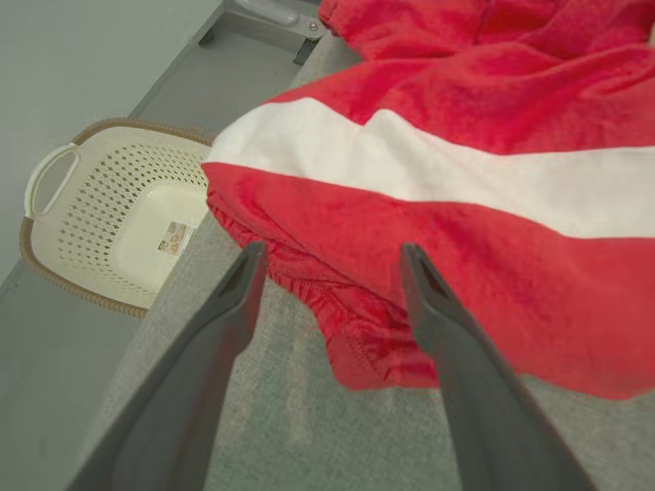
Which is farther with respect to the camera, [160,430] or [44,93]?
[44,93]

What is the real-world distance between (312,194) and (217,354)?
82 mm

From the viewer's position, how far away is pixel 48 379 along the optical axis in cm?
52.6

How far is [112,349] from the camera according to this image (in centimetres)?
53.1

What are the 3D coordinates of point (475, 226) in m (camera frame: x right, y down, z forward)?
(0.054, -0.007, 0.120)

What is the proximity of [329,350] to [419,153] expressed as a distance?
3.48 inches

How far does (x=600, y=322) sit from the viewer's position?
10.7 cm

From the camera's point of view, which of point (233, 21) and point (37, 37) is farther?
point (233, 21)

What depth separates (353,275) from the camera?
13.0cm

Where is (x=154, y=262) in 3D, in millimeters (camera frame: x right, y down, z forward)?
(-292, 28, 559)

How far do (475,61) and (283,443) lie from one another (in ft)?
0.606

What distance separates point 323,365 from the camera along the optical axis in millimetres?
156

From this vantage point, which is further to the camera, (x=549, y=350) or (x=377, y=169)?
(x=377, y=169)

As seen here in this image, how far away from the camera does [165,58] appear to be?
0.552 meters

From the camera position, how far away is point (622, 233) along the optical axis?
12.0cm

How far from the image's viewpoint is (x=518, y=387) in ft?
0.204

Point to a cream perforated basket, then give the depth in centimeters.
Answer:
(112, 211), 55.6 centimeters

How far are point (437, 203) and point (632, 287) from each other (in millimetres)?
71
